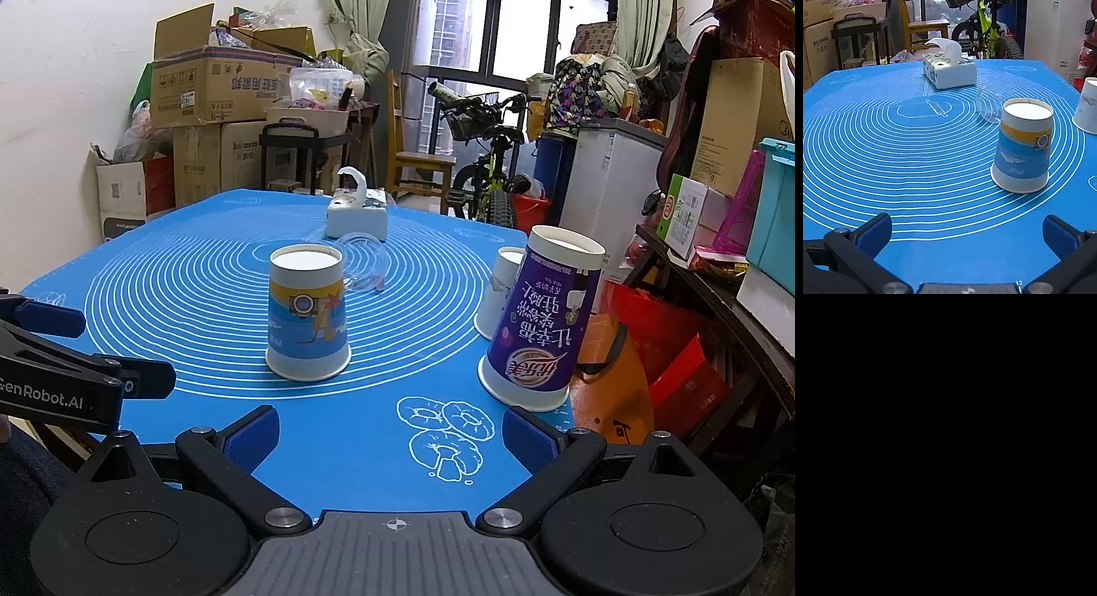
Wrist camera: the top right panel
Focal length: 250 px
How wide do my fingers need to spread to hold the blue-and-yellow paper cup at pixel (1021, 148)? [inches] Looks like 2.2 in.
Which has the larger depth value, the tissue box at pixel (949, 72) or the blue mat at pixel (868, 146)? Looks like the tissue box.
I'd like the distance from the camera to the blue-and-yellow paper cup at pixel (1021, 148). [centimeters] Its depth is about 23.6 cm.
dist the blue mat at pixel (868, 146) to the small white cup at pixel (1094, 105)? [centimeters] My estimate is 34.4 cm.
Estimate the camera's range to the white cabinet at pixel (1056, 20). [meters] About 1.274 m from the camera.
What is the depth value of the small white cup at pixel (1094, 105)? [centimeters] I'd say 34.5 cm.
